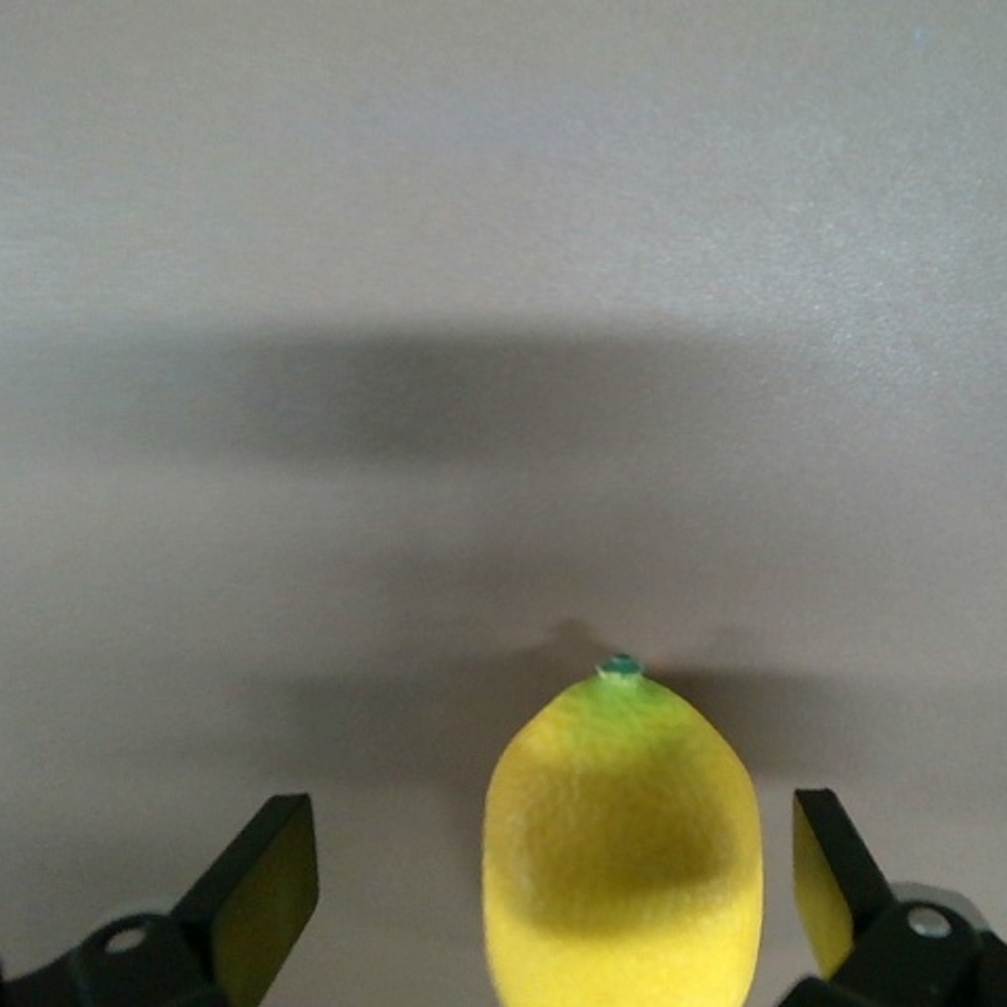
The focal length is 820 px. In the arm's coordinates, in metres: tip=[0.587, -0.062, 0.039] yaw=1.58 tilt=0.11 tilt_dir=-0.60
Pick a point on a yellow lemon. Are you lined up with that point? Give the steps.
Yellow lemon: at (619, 812)
Where the gripper would land: (556, 802)
Offset right in the picture ≈ 0.013 m
Offset up in the picture ≈ 0.009 m
Picture right, in the arm's axes = (cos(yaw), sin(yaw)) = (cos(1.58), sin(1.58)) = (-0.009, 1.000)
Picture up, in the arm's axes = (-sin(yaw), cos(yaw)) = (-1.000, -0.009)
Move = offset right · picture right + offset up · picture up = 0.013 · (-0.009, 1.000) + 0.009 · (-1.000, -0.009) = (-0.009, 0.013) m
New position = tip + move = (0.587, -0.062) + (-0.009, 0.013) = (0.578, -0.049) m
Length of the move = √((-0.009)² + 0.013²) = 0.016 m
Lined up (within 0.02 m)? 0.016 < 0.02, so yes
